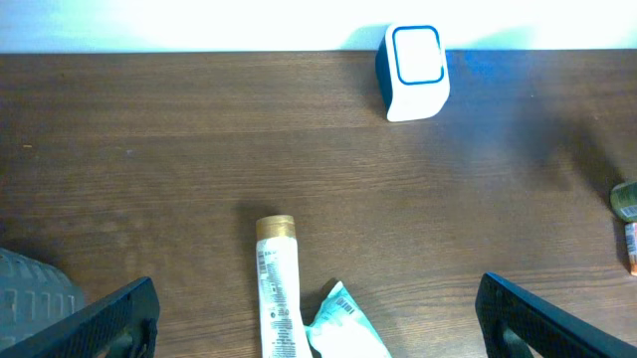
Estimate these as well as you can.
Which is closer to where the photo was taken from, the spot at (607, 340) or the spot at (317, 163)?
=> The spot at (607, 340)
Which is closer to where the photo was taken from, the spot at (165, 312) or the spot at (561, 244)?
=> The spot at (165, 312)
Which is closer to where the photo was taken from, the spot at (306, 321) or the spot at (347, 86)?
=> The spot at (306, 321)
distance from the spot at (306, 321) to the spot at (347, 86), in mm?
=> 354 millimetres
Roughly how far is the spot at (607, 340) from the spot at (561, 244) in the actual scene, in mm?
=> 515 millimetres
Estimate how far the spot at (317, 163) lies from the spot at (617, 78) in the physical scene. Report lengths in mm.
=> 613 millimetres
